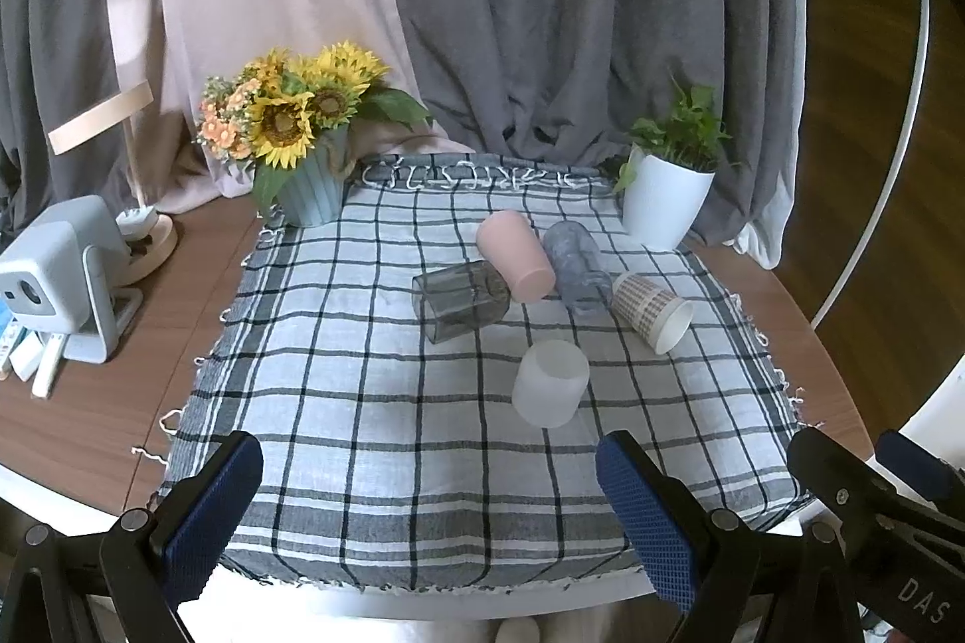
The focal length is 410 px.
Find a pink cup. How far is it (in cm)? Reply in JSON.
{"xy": [505, 240], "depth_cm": 47.6}
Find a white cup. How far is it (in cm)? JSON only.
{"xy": [553, 369], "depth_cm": 33.5}
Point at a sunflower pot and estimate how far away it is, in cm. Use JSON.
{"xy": [309, 198], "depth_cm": 56.3}
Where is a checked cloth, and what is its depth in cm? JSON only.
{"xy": [406, 474], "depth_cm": 33.3}
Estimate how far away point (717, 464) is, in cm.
31.7
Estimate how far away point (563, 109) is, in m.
0.567
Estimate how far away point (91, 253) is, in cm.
35.5
